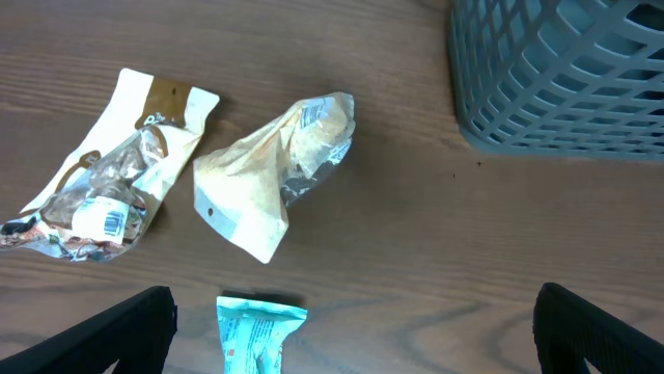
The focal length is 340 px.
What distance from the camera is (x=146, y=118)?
37.5cm

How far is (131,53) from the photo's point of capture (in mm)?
414

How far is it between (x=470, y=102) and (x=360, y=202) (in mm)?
162

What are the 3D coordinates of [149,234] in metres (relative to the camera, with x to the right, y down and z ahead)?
(-0.192, 0.048, 0.348)

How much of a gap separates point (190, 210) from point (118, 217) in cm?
7.1

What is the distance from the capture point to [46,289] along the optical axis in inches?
12.71

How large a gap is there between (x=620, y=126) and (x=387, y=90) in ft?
0.797

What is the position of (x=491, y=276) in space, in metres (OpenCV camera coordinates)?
(0.171, 0.097, 0.366)

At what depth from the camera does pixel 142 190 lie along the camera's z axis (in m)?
0.340

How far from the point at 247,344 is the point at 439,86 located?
0.372 meters

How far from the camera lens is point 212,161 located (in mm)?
347

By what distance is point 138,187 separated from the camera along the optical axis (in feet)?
1.110

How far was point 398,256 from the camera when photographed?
1.196ft

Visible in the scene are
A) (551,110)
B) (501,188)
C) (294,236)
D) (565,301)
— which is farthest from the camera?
(501,188)

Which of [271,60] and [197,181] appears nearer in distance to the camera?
[197,181]

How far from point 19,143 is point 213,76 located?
221mm

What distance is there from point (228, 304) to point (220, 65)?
0.934ft

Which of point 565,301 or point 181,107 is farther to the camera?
point 181,107

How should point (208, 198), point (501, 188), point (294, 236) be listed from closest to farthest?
point (208, 198), point (294, 236), point (501, 188)

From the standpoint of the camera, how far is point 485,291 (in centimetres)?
36.1

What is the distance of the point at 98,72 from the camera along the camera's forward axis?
1.319 ft

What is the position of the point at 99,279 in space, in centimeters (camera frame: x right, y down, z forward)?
(-23.3, 9.1, 33.0)

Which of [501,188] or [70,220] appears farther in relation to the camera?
[501,188]
